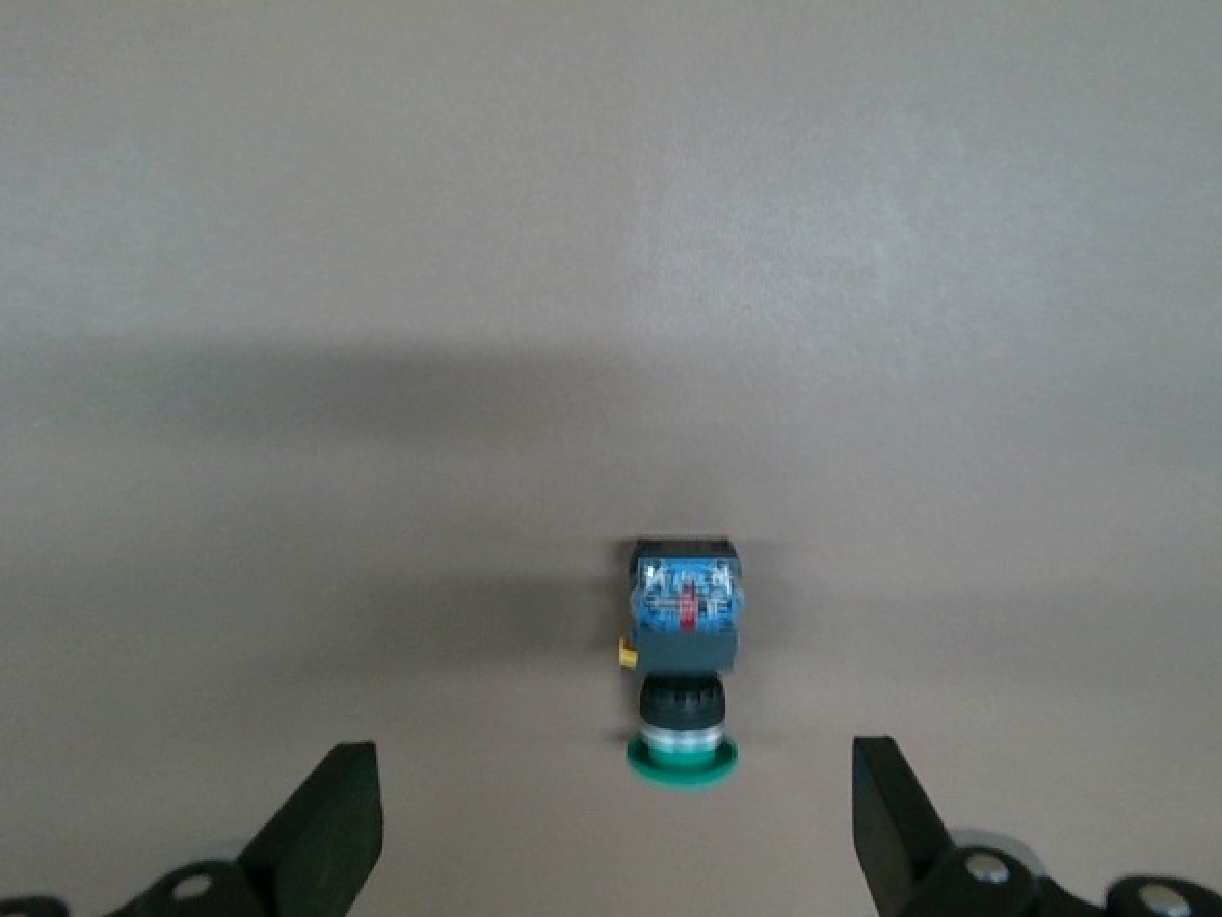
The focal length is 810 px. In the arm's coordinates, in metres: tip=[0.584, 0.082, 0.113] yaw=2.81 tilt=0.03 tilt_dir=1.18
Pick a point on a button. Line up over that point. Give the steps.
Button: at (684, 666)
Where the gripper would land: (632, 617)
Offset right in the image ≈ 0.016 m
Offset up in the image ≈ -0.016 m
Image right, in the arm's axes = (cos(yaw), sin(yaw)) = (cos(2.81), sin(2.81)) = (-0.946, 0.326)
Image up, in the arm's axes = (-sin(yaw), cos(yaw)) = (-0.326, -0.946)
Move = offset right × image right + offset up × image up = 0.016 × (-0.946, 0.326) + (-0.016) × (-0.326, -0.946) = (-0.010, 0.020) m
New position = tip + move = (0.584, 0.082) + (-0.010, 0.020) = (0.574, 0.102) m
Length of the move = √((-0.010)² + 0.020²) = 0.022 m
Lined up already (within 0.02 m)? 0.022 ≥ 0.02, so no
